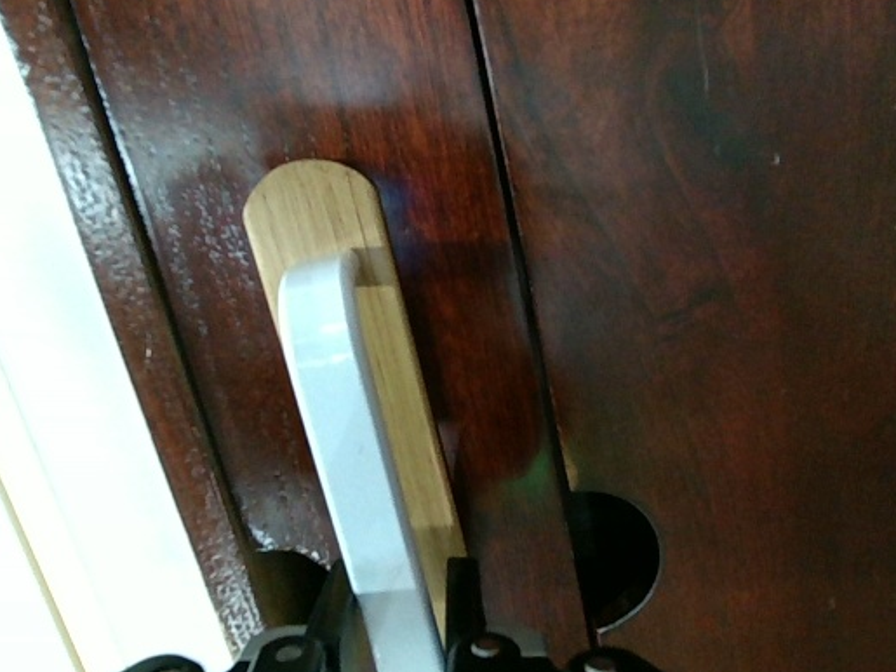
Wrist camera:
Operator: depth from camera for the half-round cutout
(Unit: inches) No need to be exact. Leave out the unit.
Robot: 7
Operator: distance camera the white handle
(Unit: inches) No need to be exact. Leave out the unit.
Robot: 5
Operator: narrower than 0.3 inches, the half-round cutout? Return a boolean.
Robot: False
